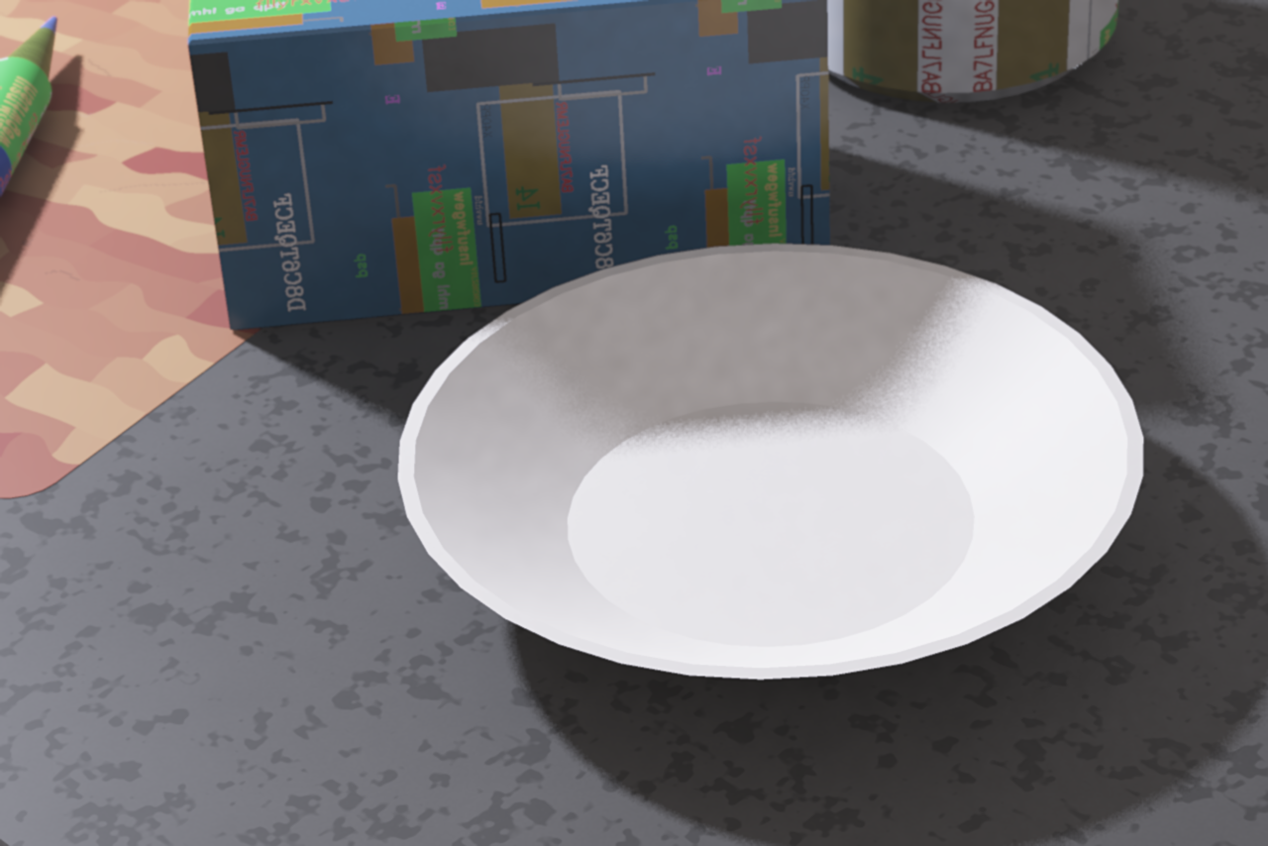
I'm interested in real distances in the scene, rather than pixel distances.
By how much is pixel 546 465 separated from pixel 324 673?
0.223 ft

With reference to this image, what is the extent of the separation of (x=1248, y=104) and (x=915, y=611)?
0.721ft

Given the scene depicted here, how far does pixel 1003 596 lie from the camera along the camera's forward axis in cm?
54.0

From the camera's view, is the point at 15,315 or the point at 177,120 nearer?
the point at 15,315

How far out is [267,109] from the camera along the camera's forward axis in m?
0.62

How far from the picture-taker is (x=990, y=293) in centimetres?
61.2

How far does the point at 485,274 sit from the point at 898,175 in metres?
0.11

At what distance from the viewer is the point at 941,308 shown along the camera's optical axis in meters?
0.61

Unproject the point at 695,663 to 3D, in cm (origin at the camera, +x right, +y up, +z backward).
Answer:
(1.1, -4.2, -52.1)

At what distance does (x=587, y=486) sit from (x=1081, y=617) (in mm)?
103

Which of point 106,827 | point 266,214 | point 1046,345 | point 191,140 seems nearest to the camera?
point 106,827

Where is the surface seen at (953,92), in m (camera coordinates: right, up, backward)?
(0.078, 0.080, -0.717)

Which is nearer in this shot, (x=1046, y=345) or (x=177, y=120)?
(x=1046, y=345)

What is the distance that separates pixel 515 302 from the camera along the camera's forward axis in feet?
2.16

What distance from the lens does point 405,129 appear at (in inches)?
24.80

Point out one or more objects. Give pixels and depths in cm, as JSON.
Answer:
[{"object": "plate", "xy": [771, 461], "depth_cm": 59.9}]

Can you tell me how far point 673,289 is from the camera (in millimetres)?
625

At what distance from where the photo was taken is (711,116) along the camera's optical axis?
636mm
